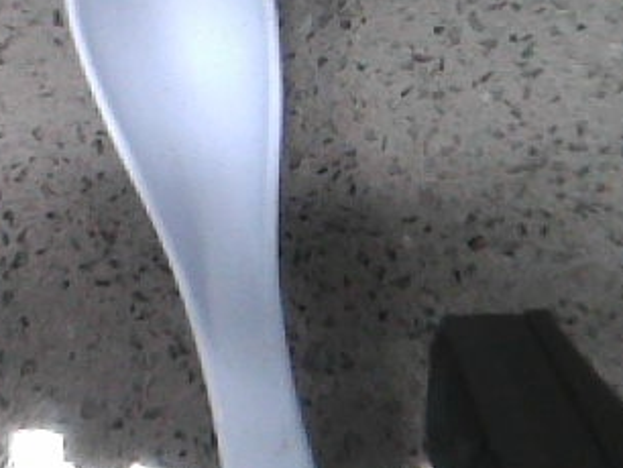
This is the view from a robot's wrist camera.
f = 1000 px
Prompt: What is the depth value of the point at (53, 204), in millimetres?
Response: 193 mm

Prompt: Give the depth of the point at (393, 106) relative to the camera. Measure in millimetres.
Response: 194 mm

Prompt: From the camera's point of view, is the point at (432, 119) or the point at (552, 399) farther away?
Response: the point at (432, 119)

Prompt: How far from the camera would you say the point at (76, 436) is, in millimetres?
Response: 193 mm

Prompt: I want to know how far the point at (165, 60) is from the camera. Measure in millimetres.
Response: 177 mm

